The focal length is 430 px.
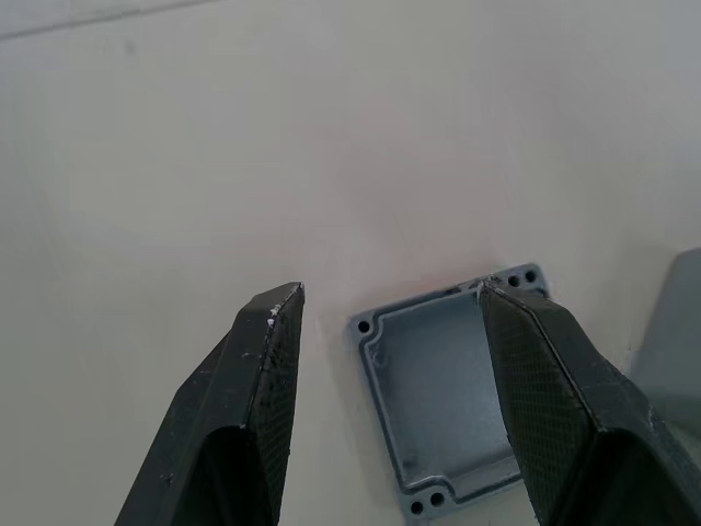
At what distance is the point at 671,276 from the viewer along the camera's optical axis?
0.191m

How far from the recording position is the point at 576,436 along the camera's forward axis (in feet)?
0.191

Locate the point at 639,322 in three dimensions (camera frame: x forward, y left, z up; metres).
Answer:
(0.189, -0.129, -0.027)

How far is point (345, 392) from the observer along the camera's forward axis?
0.559 ft

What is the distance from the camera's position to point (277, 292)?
0.088 m

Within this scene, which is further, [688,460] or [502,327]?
[502,327]

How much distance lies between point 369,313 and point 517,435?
96 mm

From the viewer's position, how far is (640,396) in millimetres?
59

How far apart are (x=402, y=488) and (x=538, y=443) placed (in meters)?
0.101

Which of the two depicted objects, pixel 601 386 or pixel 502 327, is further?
pixel 502 327

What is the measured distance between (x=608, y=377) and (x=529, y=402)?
0.049 ft

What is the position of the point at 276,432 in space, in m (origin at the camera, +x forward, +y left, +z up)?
(0.069, 0.012, -0.027)

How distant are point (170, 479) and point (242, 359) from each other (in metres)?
0.018

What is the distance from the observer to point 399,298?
0.597 ft

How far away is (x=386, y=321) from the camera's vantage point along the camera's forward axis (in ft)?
0.562

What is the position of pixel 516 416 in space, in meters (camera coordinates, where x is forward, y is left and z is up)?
(0.078, -0.030, -0.028)

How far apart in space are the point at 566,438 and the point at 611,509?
10mm

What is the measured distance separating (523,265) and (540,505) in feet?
0.381

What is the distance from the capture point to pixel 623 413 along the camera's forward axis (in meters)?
0.056

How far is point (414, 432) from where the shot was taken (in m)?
0.160
